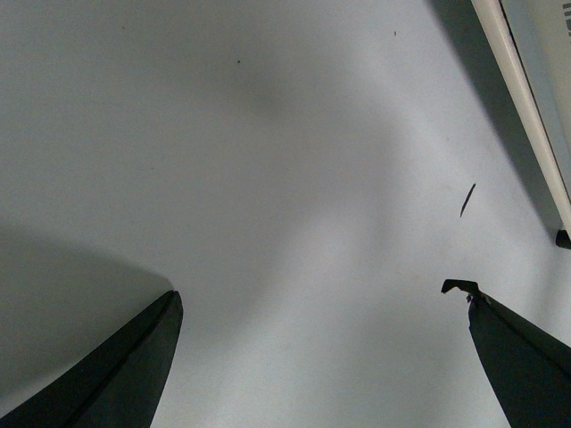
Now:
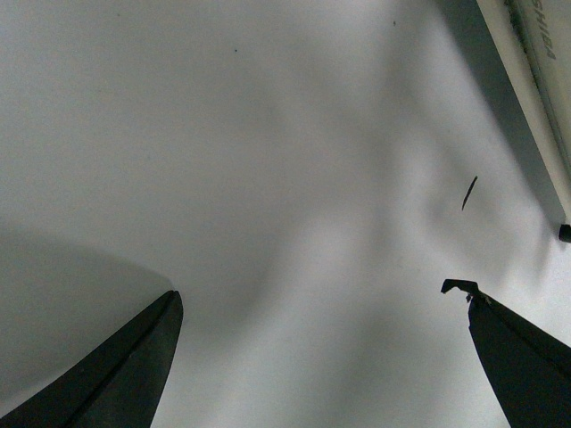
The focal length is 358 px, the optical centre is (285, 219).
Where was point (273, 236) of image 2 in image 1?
[276, 236]
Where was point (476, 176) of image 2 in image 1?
[475, 183]
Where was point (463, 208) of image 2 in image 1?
[461, 214]
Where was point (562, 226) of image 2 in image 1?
[559, 232]
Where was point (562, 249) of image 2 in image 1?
[559, 255]
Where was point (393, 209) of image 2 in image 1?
[393, 212]
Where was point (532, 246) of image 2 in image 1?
[529, 254]
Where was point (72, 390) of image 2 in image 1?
on the gripper
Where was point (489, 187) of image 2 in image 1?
[487, 194]
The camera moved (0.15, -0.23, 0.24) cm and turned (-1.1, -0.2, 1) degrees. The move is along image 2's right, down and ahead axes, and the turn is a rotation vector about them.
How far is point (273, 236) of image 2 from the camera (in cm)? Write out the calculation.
Match in image 1: (276, 236)
Lens distortion: small
Corrected for the turn = (276, 236) rotated by (1.1, 0.2, -1) degrees = (277, 229)
Disparity in y = 229 - 236 = -7 px, too small to triangulate
Depth: about 11.6 cm
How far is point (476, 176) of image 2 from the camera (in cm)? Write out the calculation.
Match in image 1: (475, 183)
Lens distortion: small
Corrected for the turn = (475, 183) rotated by (1.1, 0.2, -1) degrees = (476, 173)
Disparity in y = 173 - 176 = -3 px, too small to triangulate
Depth: about 19.0 cm
